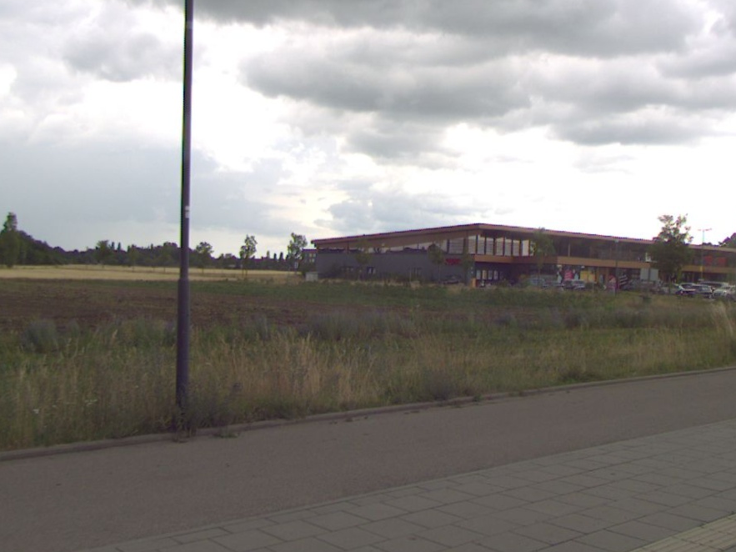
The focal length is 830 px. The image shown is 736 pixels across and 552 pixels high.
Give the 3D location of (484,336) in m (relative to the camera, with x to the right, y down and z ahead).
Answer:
(3.08, 1.55, 22.08)

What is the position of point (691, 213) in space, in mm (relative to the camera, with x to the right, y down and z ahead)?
(26871, -4929, 69595)

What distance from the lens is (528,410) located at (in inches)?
342

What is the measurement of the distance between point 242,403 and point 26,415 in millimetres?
1973

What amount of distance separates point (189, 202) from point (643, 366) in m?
8.44

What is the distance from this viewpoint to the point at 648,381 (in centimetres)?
1132

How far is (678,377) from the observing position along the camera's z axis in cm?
1196

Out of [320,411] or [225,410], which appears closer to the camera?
[225,410]

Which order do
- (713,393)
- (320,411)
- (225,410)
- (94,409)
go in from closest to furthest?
(94,409) → (225,410) → (320,411) → (713,393)

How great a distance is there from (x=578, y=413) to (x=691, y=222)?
6531 centimetres

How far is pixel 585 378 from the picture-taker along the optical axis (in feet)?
37.6

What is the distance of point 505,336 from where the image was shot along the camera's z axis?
21.7 meters

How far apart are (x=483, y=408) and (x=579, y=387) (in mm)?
2368

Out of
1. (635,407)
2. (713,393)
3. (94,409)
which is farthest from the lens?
(713,393)

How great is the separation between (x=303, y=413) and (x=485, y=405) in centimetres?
216

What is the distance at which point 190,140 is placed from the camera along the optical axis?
24.0 feet

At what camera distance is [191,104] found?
7338 millimetres

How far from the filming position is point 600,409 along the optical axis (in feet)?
29.1

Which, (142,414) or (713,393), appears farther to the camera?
(713,393)

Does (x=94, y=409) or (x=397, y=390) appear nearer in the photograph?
(x=94, y=409)

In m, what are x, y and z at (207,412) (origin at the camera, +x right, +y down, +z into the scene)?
(-1.44, 1.18, 7.37)

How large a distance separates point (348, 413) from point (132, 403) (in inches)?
84.4

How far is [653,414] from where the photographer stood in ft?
28.1
